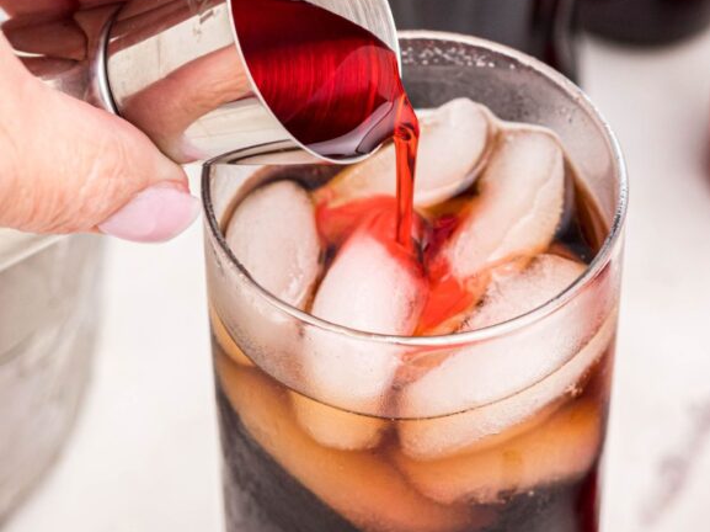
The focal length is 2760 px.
i need the depth for the glass rim @ 459,336
41 centimeters.
hey which is further back, the spot at pixel 318,474 or the spot at pixel 132,506
The spot at pixel 132,506.
distance camera the spot at pixel 25,317
51 centimeters.
The glass rim @ 459,336 from the spot at pixel 132,506, distance?
17 centimeters.
How far away does the spot at pixel 9,487 sit from the point where this was shot?
54 centimeters.
